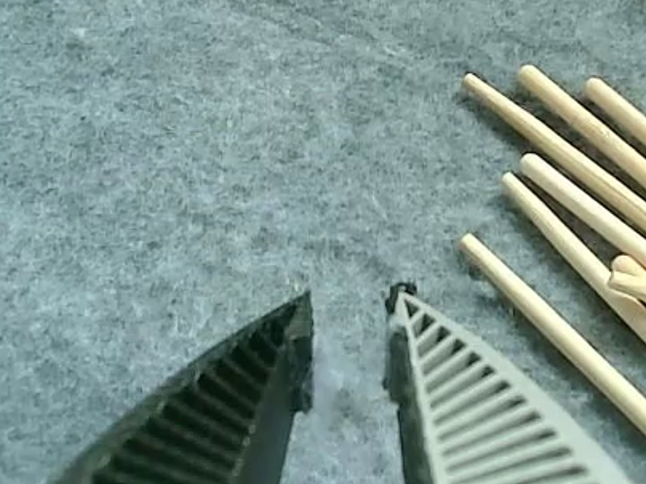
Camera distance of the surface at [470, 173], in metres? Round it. The depth is 0.18 metres.
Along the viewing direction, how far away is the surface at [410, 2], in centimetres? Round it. About 20 centimetres.
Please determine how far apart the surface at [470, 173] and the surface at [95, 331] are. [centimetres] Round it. That's roughly 10 centimetres.
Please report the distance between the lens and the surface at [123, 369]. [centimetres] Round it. Roughly 17 centimetres.
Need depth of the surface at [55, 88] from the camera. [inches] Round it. It's about 8 inches away.
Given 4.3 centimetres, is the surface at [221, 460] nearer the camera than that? no
